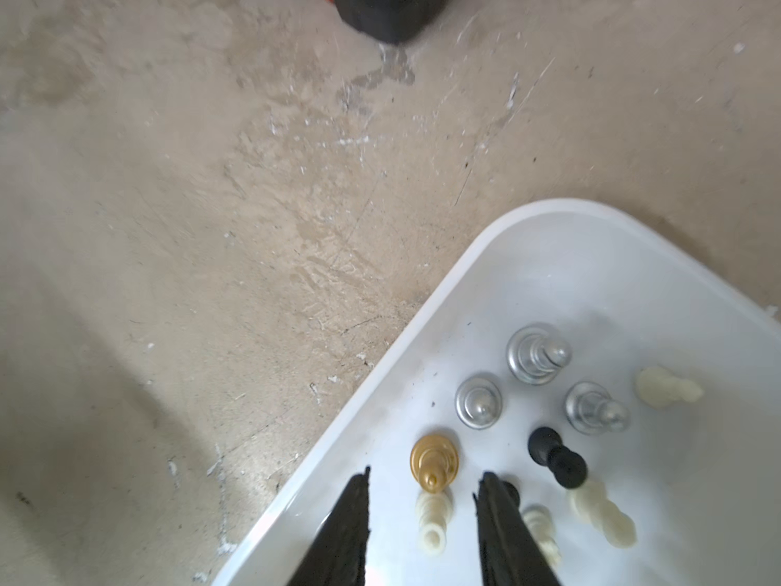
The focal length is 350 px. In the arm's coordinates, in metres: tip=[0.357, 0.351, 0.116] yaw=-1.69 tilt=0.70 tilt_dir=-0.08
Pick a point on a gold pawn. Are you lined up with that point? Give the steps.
Gold pawn: at (434, 458)
Going straight down, the gripper lands at: (429, 442)
Error right in the image ≈ 0.003 m
Error up in the image ≈ -0.006 m
Image right, in the arm's axes = (cos(yaw), sin(yaw)) = (cos(-1.69), sin(-1.69)) = (-0.119, -0.993)
Image up, in the arm's axes = (-sin(yaw), cos(yaw)) = (0.993, -0.119)
Move = error right * image right + error up * image up = 0.003 * (-0.119, -0.993) + (-0.006) * (0.993, -0.119) = (-0.006, -0.002) m
Target = tip + move = (0.357, 0.351) + (-0.006, -0.002) = (0.351, 0.349) m
Length of the move = sqrt((-0.006)^2 + (-0.002)^2) = 0.006 m
Lined up (within 0.02 m)? 0.006 < 0.02, so yes
